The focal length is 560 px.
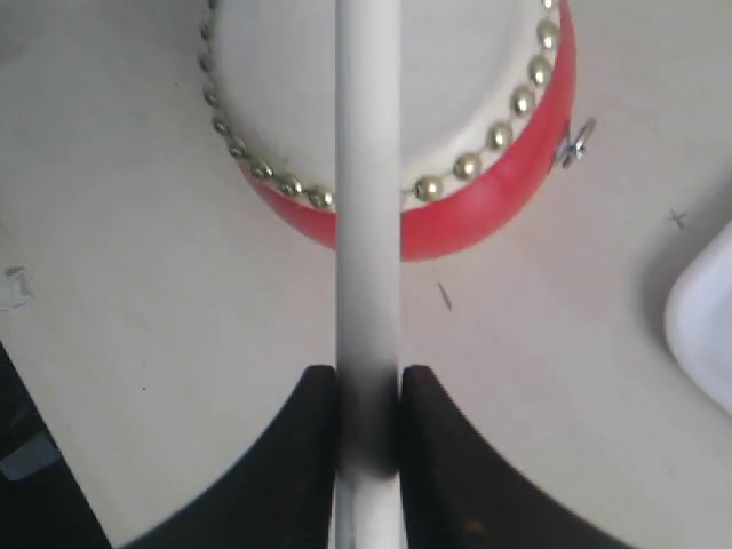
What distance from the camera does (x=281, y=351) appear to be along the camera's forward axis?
290 mm

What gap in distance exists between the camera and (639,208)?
25.5cm

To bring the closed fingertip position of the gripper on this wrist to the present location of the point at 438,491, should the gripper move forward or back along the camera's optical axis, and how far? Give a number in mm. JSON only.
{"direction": "back", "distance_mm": 47}

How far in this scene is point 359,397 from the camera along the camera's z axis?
0.339ft

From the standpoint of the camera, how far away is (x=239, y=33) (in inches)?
7.74

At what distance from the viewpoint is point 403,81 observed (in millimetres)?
178

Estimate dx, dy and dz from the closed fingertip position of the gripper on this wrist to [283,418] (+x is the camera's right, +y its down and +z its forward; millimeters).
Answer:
(-15, -6, -27)

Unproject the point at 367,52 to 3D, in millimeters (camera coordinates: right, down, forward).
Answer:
(1, -36, 101)

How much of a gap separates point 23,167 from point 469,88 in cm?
30.3

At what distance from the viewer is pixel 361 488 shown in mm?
104

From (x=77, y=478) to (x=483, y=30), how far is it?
303mm

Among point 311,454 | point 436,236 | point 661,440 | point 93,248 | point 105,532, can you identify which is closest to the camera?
point 311,454

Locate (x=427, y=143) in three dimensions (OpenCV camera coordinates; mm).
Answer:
(20, -33, 174)

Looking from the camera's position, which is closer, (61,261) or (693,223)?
(693,223)

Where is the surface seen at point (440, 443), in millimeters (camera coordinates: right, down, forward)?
(12, 29, 86)

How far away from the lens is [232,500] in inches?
2.73

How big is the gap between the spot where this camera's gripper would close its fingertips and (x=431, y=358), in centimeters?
15.3

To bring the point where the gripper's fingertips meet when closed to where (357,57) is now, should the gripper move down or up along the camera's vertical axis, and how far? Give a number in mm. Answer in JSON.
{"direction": "up", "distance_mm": 68}

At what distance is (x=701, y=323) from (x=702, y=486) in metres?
0.066

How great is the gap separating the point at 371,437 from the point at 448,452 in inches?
0.94

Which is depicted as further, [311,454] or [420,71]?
[420,71]

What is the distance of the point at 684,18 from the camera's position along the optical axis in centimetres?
26.2

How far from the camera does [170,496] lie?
294 mm

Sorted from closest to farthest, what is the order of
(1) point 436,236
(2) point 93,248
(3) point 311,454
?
(3) point 311,454 < (1) point 436,236 < (2) point 93,248

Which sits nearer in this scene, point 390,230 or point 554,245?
point 390,230

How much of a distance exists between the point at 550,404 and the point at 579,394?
0.013 m
